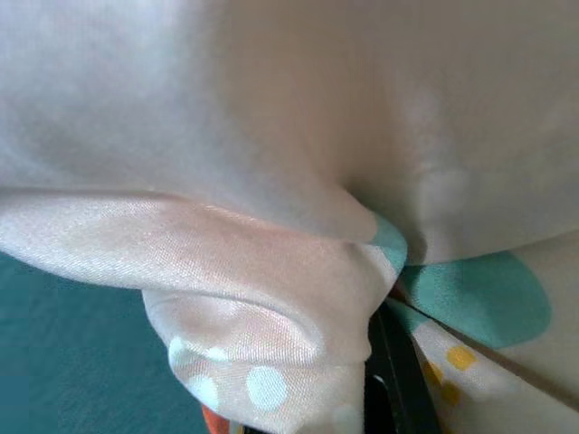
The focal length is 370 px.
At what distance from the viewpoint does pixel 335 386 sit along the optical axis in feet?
0.208

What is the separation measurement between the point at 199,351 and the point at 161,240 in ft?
0.071

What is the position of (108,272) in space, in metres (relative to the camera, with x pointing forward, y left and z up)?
(0.065, 0.032, -0.011)

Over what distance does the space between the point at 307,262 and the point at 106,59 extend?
1.92 inches

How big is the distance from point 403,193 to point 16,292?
0.642 feet

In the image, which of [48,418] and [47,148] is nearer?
[47,148]

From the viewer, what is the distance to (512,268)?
0.079 metres

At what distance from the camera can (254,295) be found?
0.063 m

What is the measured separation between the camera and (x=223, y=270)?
0.063m

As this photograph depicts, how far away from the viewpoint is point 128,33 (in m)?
0.060

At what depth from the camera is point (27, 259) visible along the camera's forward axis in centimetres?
6.6

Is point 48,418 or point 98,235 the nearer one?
point 98,235

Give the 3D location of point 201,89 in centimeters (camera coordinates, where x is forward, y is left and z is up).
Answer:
(6.3, 1.5, 2.1)

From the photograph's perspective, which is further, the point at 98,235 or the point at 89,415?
the point at 89,415

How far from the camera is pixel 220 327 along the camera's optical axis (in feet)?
0.221

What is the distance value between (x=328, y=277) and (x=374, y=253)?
0.039ft

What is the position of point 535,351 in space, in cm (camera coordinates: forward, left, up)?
(7.6, -5.1, -2.9)

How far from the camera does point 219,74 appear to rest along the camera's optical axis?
0.063 meters

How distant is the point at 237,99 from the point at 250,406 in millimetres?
54

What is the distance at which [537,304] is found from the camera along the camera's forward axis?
0.251 ft
